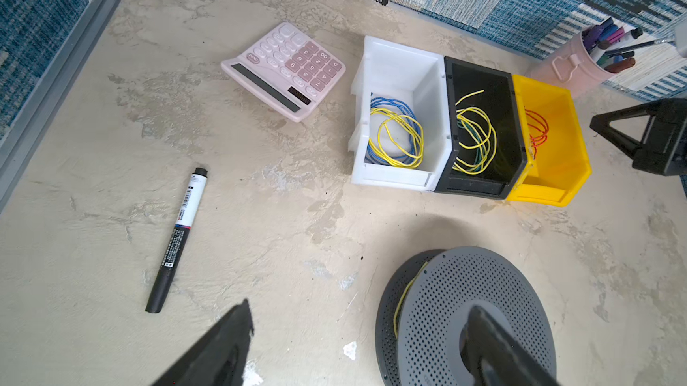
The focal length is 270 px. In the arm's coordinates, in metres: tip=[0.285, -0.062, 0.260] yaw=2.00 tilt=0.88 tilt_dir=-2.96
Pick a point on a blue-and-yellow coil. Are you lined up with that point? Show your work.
Blue-and-yellow coil: at (400, 164)
Spot straight below the gripper: (298, 297)
Offset right in the picture ≈ 0.123 m
Offset up in the picture ≈ 0.156 m
Picture right, in the arm's axes = (cos(yaw), sin(yaw)) = (cos(2.00), sin(2.00)) = (-0.416, 0.909)
Picture up, in the arm's axes = (-sin(yaw), cos(yaw)) = (-0.909, -0.416)
Move = offset right * picture right + offset up * picture up = 0.123 * (-0.416, 0.909) + 0.156 * (-0.909, -0.416) = (-0.193, 0.047) m
New position = tip + move = (0.285, -0.062) + (-0.193, 0.047) = (0.092, -0.015) m
Distance to move = sqrt((-0.193)^2 + 0.047^2) = 0.199 m
Lined up (within 0.02 m)? 0.199 >= 0.02, so no
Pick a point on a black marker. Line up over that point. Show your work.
Black marker: at (177, 241)
Spot straight below the gripper: (298, 297)
Offset right in the picture ≈ -0.132 m
Offset up in the picture ≈ 0.055 m
Picture right, in the arm's axes = (cos(yaw), sin(yaw)) = (cos(2.00), sin(2.00)) = (-0.416, 0.909)
Picture up, in the arm's axes = (-sin(yaw), cos(yaw)) = (-0.909, -0.416)
Move = offset right * picture right + offset up * picture up = -0.132 * (-0.416, 0.909) + 0.055 * (-0.909, -0.416) = (0.005, -0.143) m
New position = tip + move = (0.285, -0.062) + (0.005, -0.143) = (0.290, -0.205) m
Distance to move = sqrt(0.005^2 + (-0.143)^2) = 0.143 m
Lined up before the move (within 0.02 m)? 0.143 >= 0.02, so no
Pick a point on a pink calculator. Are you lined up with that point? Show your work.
Pink calculator: at (282, 69)
Spot straight below the gripper: (298, 297)
Offset right in the picture ≈ -0.044 m
Offset up in the picture ≈ 0.274 m
Picture right, in the arm's axes = (cos(yaw), sin(yaw)) = (cos(2.00), sin(2.00)) = (-0.416, 0.909)
Picture up, in the arm's axes = (-sin(yaw), cos(yaw)) = (-0.909, -0.416)
Move = offset right * picture right + offset up * picture up = -0.044 * (-0.416, 0.909) + 0.274 * (-0.909, -0.416) = (-0.231, -0.154) m
New position = tip + move = (0.285, -0.062) + (-0.231, -0.154) = (0.054, -0.216) m
Distance to move = sqrt((-0.231)^2 + (-0.154)^2) = 0.278 m
Lined up (within 0.02 m)? 0.278 >= 0.02, so no
